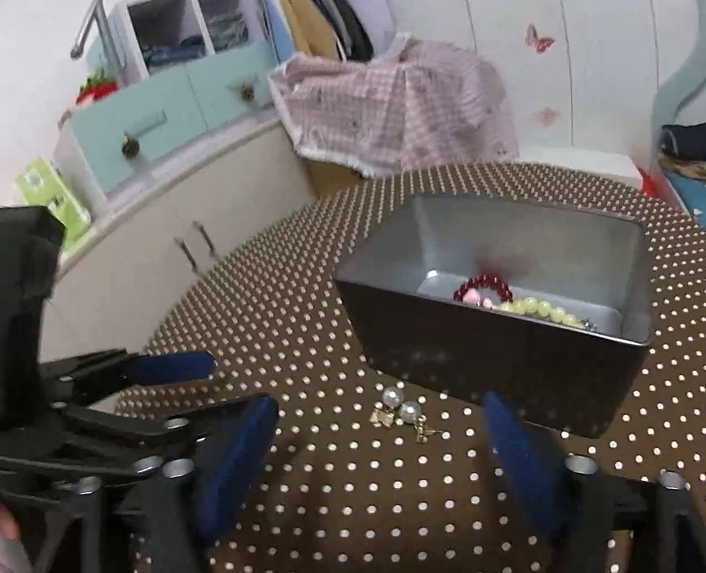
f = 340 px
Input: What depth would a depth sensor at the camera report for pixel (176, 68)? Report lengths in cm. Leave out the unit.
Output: 75.7
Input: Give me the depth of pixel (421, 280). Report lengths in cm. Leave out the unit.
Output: 24.6
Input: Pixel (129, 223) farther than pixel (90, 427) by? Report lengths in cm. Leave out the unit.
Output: 59.3
